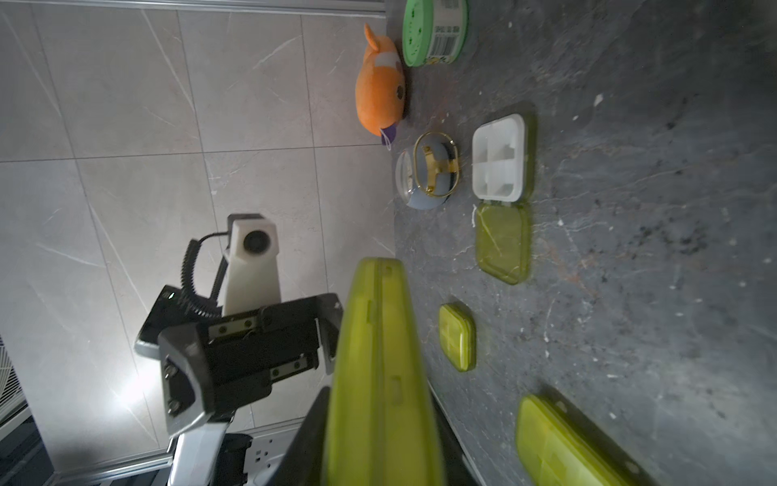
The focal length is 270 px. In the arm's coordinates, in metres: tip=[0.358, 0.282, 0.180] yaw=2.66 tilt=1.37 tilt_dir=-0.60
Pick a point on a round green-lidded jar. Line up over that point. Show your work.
Round green-lidded jar: at (433, 31)
Going straight down, the gripper lands at: (734, 337)
Gap right in the image ≈ -0.252 m
Gap up in the image ≈ 0.181 m
Image right, in the arm's axes = (cos(yaw), sin(yaw)) = (cos(2.66), sin(2.66)) = (-0.886, 0.463)
Image up, in the arm's axes = (-sin(yaw), cos(yaw)) = (-0.463, -0.886)
Move = gap right · image right + gap up · image up = -0.252 · (-0.886, 0.463) + 0.181 · (-0.463, -0.886) = (0.139, -0.277) m
Goal = tip + move = (0.358, 0.282) + (0.139, -0.277) = (0.497, 0.005) m
Distance to move = √(0.139² + (-0.277)²) = 0.310 m
Lined up before moving (within 0.02 m)? 0.310 ≥ 0.02, so no
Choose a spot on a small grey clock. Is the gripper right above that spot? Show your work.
Small grey clock: at (429, 174)
Going straight down, the gripper lands at: (734, 337)
Gap right in the image ≈ -0.260 m
Gap up in the image ≈ 0.041 m
Image right, in the arm's axes = (cos(yaw), sin(yaw)) = (cos(2.66), sin(2.66)) = (-0.886, 0.463)
Image up, in the arm's axes = (-sin(yaw), cos(yaw)) = (-0.463, -0.886)
Move = gap right · image right + gap up · image up = -0.260 · (-0.886, 0.463) + 0.041 · (-0.463, -0.886) = (0.211, -0.157) m
Goal = tip + move = (0.358, 0.282) + (0.211, -0.157) = (0.569, 0.125) m
Distance to move = √(0.211² + (-0.157)²) = 0.263 m
Lined up (within 0.02 m)? 0.263 ≥ 0.02, so no
